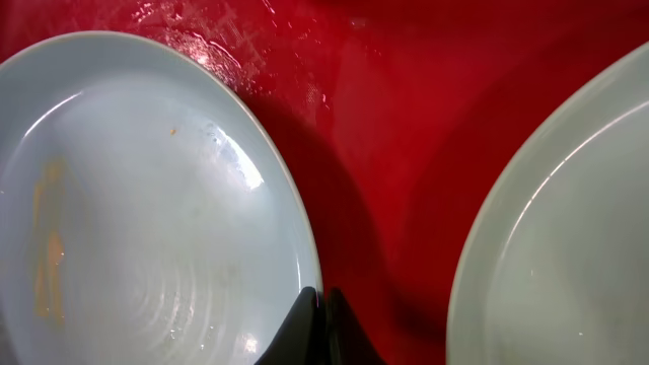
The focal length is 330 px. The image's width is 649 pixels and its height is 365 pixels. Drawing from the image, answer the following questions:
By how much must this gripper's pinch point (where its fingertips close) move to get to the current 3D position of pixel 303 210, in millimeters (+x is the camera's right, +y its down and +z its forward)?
(-6, -25, 17)

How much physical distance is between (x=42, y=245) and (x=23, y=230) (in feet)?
0.043

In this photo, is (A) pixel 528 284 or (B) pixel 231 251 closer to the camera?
(A) pixel 528 284

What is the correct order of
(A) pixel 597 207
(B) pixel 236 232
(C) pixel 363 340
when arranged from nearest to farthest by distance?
1. (C) pixel 363 340
2. (A) pixel 597 207
3. (B) pixel 236 232

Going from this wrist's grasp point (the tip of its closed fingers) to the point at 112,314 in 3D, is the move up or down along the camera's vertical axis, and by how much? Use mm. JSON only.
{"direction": "down", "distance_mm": 21}

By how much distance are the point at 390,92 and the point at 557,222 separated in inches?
2.57

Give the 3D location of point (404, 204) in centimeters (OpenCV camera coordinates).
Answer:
(2.8, 0.8, 11.2)

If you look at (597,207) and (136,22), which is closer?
(597,207)

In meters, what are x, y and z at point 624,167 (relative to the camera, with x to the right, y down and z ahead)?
(0.085, -0.004, 0.092)

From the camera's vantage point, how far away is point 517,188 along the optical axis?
0.314 ft

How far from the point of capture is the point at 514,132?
0.342 feet

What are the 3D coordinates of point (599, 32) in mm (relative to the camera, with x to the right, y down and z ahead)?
(85, -45, 99)

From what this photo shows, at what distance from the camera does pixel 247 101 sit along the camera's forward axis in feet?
0.414

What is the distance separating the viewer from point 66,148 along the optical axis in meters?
0.143

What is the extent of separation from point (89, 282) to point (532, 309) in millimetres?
168

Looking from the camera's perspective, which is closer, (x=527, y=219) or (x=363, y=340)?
(x=363, y=340)

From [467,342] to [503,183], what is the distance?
0.050 metres

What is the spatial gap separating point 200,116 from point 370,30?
7.0cm

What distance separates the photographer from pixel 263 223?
116 mm

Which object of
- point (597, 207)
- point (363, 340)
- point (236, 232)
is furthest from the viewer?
point (236, 232)

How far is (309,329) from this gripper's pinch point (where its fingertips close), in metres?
0.027

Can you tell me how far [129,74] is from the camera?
0.132 m

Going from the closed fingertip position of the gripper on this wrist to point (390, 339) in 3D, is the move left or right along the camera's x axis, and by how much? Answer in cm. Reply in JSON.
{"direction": "right", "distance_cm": 2.4}

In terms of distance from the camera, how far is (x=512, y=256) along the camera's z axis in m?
0.101

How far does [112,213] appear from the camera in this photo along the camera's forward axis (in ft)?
0.449

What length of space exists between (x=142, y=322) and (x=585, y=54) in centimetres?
18.4

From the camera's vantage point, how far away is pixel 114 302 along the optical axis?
13.5 cm
